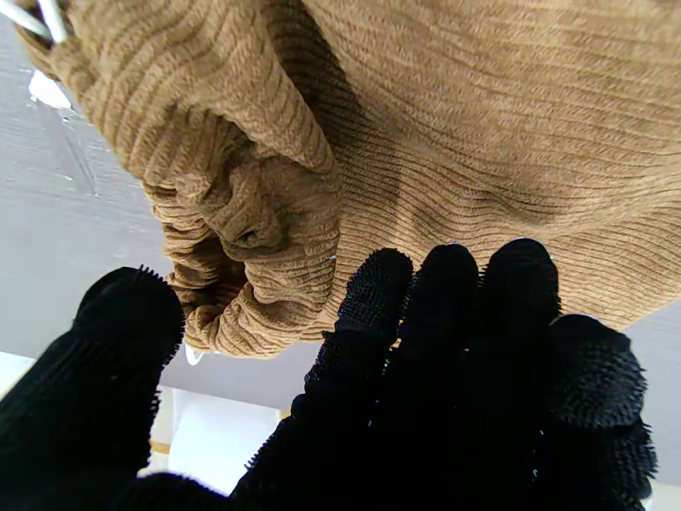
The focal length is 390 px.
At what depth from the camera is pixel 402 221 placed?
14.5 centimetres

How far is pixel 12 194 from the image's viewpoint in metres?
0.196

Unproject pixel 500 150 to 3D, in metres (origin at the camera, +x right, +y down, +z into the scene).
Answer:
(0.045, -0.029, 0.108)

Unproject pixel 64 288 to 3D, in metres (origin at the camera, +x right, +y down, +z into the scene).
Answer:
(-0.196, 0.024, 0.286)

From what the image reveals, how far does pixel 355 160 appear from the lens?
5.19 inches

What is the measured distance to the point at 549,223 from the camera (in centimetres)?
12.3

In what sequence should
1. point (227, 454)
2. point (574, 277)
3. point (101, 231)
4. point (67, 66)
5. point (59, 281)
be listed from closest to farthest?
1. point (67, 66)
2. point (574, 277)
3. point (101, 231)
4. point (59, 281)
5. point (227, 454)

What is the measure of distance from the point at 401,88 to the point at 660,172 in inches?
2.95

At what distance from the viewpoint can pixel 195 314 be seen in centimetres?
17.3

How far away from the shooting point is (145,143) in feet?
0.299

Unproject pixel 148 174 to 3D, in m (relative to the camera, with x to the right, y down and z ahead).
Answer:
(-0.045, -0.019, 0.096)

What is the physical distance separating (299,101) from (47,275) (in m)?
0.262

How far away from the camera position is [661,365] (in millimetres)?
215

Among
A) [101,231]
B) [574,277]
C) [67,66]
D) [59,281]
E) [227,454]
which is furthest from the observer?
[227,454]

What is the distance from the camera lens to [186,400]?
1.564 feet

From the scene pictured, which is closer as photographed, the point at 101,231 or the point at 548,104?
the point at 548,104

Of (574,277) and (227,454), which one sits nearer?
(574,277)

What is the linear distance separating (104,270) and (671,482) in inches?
26.67

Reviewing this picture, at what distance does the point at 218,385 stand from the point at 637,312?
0.401 meters

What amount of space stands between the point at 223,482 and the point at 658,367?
0.425 m

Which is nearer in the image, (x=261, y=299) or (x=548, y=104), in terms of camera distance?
(x=548, y=104)

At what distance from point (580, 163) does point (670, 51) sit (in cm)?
2.9

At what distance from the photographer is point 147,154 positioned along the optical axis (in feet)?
0.303
